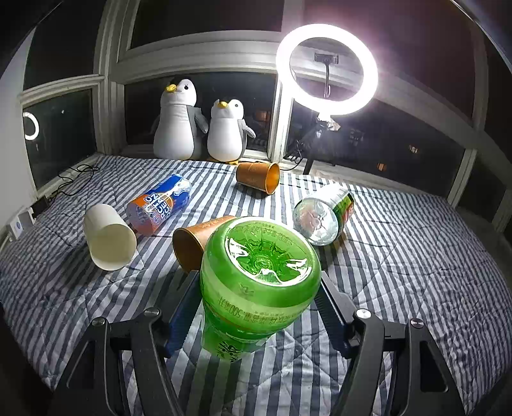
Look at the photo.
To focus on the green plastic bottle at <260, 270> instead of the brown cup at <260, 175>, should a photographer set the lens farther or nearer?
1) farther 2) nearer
2) nearer
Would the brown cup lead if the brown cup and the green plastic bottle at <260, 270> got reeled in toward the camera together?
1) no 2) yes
1) no
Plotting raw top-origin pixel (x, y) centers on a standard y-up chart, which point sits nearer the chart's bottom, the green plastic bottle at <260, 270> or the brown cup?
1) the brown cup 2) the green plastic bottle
1) the brown cup
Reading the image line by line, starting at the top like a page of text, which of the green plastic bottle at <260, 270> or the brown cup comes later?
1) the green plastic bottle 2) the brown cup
1) the green plastic bottle
